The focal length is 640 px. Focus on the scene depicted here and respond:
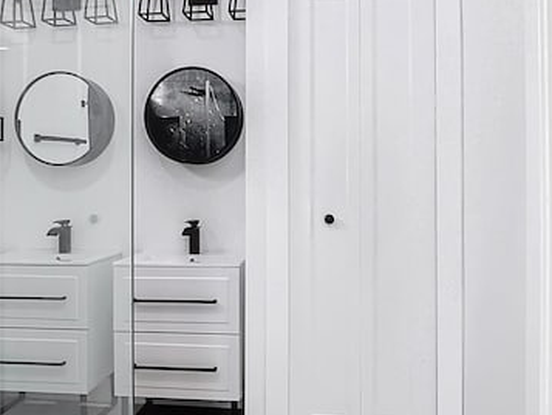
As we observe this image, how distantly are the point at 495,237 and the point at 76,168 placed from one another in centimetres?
119

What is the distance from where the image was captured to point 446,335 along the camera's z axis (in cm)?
235

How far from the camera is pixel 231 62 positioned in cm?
319

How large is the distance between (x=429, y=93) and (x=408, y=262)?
2.08 feet

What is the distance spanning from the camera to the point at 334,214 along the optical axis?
95.2 inches

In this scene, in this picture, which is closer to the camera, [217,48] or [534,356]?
[534,356]

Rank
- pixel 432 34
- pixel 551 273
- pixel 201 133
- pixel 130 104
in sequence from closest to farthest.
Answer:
pixel 551 273 → pixel 130 104 → pixel 432 34 → pixel 201 133

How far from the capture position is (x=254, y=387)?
8.02 feet

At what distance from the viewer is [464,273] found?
2323 mm

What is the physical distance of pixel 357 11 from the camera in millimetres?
2372

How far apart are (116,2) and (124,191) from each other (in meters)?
0.50

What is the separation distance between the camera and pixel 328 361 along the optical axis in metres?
2.43

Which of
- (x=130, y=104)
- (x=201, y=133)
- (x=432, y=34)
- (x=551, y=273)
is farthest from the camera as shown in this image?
(x=201, y=133)

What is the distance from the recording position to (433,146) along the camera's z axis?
2.36 meters

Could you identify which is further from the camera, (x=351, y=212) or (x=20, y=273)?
(x=351, y=212)

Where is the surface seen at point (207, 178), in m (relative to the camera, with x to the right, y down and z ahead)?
(-0.34, -0.15, 3.21)

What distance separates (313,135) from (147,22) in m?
1.30

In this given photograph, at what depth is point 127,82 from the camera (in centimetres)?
168

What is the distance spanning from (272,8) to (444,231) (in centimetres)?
105

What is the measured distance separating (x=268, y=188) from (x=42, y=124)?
37.9 inches

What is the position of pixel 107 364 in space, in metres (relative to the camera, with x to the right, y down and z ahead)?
(-0.44, 0.41, 1.71)

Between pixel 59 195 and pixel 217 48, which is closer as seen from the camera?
pixel 59 195

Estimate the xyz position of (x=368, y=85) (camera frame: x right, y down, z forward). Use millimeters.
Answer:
(351, -460, 2385)
